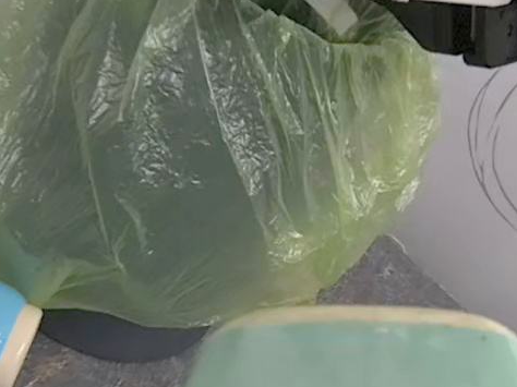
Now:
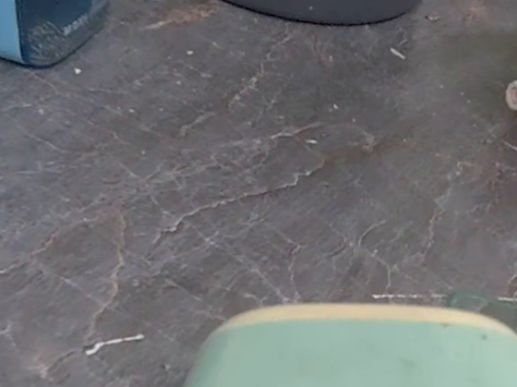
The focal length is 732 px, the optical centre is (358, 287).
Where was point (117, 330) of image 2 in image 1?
out of view
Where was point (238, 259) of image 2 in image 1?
out of view
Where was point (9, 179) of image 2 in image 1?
out of view
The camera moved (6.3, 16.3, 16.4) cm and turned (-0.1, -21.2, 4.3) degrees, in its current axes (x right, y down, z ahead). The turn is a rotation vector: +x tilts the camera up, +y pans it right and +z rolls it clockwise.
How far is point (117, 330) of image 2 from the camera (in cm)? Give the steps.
Match in image 1: out of view, so can't triangulate
Depth ≈ 19.3 cm
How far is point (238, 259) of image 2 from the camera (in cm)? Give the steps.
Match in image 1: out of view, so can't triangulate
Depth ≈ 22.2 cm
